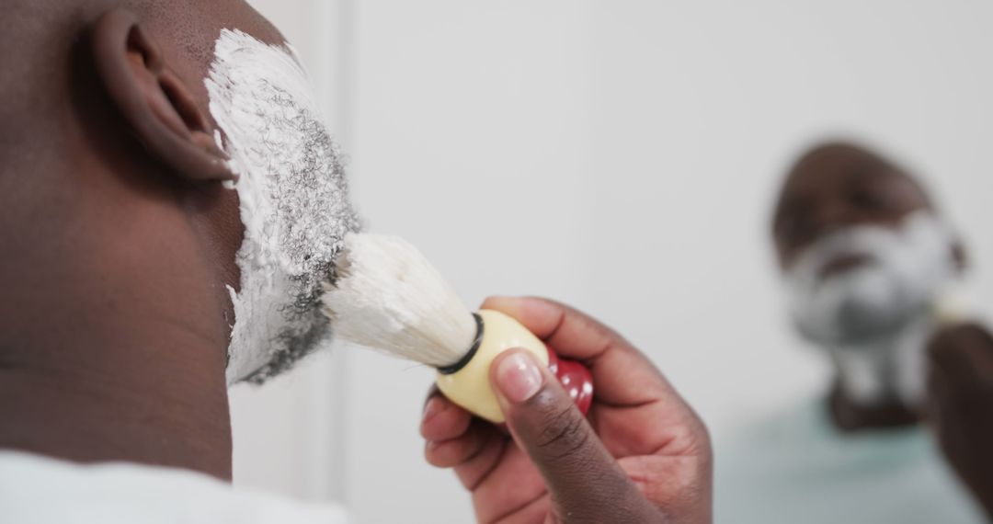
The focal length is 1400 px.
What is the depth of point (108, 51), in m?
0.41
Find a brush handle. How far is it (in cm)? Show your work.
Location: (493, 346)
Endpoints: (439, 371), (584, 367)
Size in the image = sqrt((584 - 439)^2 + (371 - 367)^2) = 145 px
True size: about 5.3 cm
Distance = focal length * true size / size in the image = 1400 * 5.3 / 145 = 51.2 cm
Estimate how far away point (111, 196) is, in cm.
41.6
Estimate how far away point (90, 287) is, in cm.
40.8
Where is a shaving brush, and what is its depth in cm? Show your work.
Location: (432, 323)
Endpoints: (335, 269), (585, 410)
Size in the image = sqrt((585 - 335)^2 + (410 - 269)^2) = 287 px
True size: about 10.2 cm
Distance = focal length * true size / size in the image = 1400 * 10.2 / 287 = 49.8 cm
